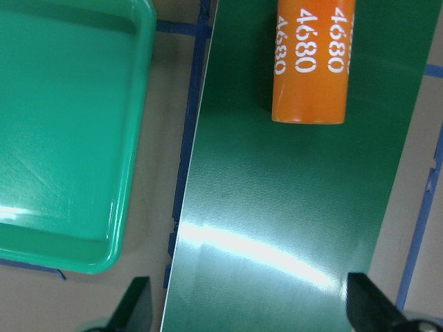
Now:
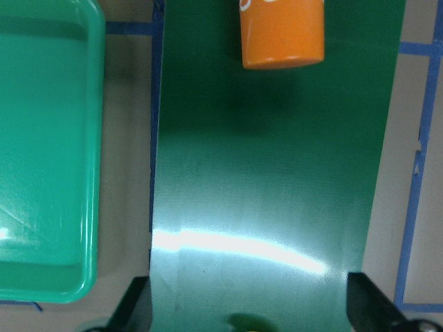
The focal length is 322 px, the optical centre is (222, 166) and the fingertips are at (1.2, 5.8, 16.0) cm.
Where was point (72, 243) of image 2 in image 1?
[101, 219]
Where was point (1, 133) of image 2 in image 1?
[49, 111]
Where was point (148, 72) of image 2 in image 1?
[188, 68]
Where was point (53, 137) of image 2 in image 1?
[96, 120]
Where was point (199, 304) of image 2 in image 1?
[213, 301]
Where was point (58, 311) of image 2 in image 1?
[80, 281]
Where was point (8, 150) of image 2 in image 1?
[53, 127]
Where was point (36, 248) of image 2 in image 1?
[67, 220]
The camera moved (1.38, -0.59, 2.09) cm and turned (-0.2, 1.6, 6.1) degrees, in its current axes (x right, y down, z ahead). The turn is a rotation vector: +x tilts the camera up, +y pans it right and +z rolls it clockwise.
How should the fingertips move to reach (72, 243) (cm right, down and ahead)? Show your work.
In image 1: (101, 219)
Lens distortion: small
Without the rotation = (101, 219) rotated by (0.2, -1.6, -6.1) degrees = (97, 232)
Disparity in x = 97 - 72 = 25 px
Pixels from centre = 97 - 222 = -125 px
Depth = (focal length * move right - pixels from centre * move ahead) / disparity = (322 * 1.38 - (-125) * 2.09) / 25 = (444.36 - (-261.25)) / 25 = 705.61 / 25 = 28.2 cm
Right of the camera = (x - centre x) * depth / focal length = (72 - 222) * 28.2 / 322 = -13.1 cm
Down from the camera = (y - centre y) * depth / focal length = (243 - 166) * 28.2 / 322 = 6.7 cm
Offset = (right, down, depth) - fingertips = (-13.1, 6.7, 28.2) - (1.2, 5.8, 16.0) = (-14.3, 0.9, 12.2) cm
Would closing now pinch that exact spot? no
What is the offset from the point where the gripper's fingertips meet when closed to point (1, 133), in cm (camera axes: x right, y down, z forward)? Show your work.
In image 1: (49, 111)
Lens distortion: small
Without the rotation = (49, 111) rotated by (0.2, -1.6, -6.1) degrees = (32, 128)
Disparity in x = 32 - 1 = 31 px
Pixels from centre = 32 - 222 = -190 px
Depth = (focal length * move right - pixels from centre * move ahead) / disparity = (322 * 1.38 - (-190) * 2.09) / 31 = (444.36 - (-397.1)) / 31 = 841.46 / 31 = 27.1 cm
Right of the camera = (x - centre x) * depth / focal length = (1 - 222) * 27.1 / 322 = -18.6 cm
Down from the camera = (y - centre y) * depth / focal length = (133 - 166) * 27.1 / 322 = -2.8 cm
Offset = (right, down, depth) - fingertips = (-18.6, -2.8, 27.1) - (1.2, 5.8, 16.0) = (-19.8, -8.6, 11.1) cm
Would closing now pinch that exact spot? no
